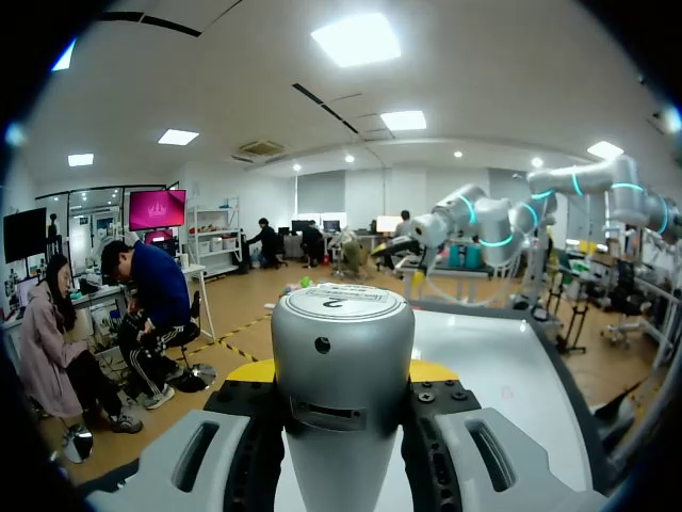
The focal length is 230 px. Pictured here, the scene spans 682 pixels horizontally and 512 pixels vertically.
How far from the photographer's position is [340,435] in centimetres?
6.4

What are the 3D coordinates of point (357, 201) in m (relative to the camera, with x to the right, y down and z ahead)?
(0.259, -1.494, 5.218)

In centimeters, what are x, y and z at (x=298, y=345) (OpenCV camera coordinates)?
(-1.5, 2.5, 6.5)

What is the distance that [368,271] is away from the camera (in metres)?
4.189

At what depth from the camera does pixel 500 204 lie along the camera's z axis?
18.84 inches

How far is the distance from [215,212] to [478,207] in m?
5.040

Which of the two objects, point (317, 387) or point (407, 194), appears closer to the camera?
point (317, 387)

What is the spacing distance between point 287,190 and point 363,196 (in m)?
2.130

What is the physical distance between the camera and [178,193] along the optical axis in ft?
5.395

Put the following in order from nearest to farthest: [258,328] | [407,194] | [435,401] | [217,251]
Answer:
1. [435,401]
2. [258,328]
3. [217,251]
4. [407,194]

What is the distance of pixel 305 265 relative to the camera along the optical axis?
547.9 centimetres

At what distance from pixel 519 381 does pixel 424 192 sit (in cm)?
492.2

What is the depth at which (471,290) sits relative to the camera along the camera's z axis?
1.487 metres

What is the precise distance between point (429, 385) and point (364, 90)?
9.319ft

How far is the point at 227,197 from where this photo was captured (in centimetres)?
446.1

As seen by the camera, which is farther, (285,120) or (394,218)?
(394,218)

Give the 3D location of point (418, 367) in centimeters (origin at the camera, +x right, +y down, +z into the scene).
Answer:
(3.1, 4.4, 8.6)

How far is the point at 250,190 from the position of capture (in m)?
4.930

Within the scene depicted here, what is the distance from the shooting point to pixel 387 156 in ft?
14.362

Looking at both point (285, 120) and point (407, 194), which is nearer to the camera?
point (285, 120)

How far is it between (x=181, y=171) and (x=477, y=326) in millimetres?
5477

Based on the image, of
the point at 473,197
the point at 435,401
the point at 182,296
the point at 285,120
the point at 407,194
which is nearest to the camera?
the point at 435,401

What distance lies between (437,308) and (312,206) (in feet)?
17.172
